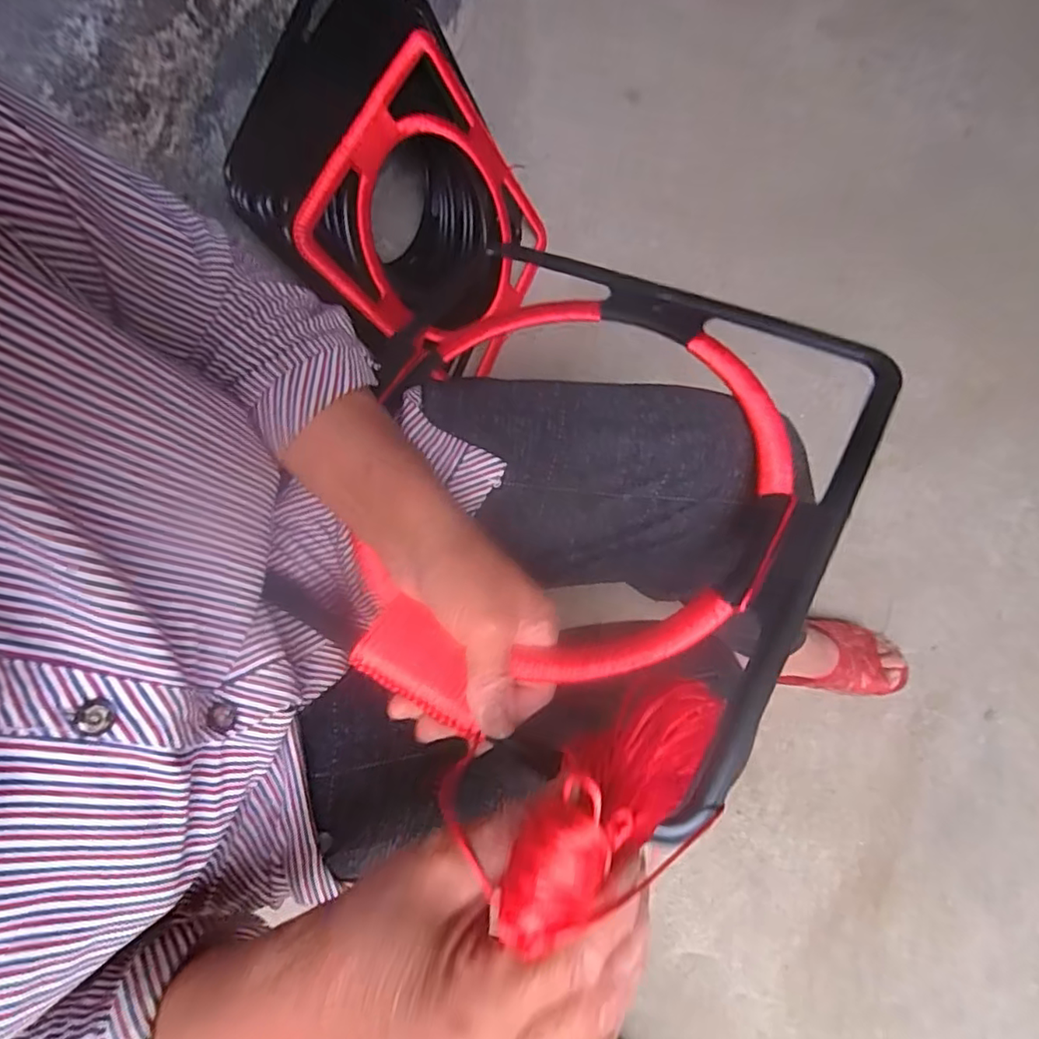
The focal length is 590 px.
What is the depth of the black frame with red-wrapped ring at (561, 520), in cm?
37.2
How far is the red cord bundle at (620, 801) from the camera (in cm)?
25.1
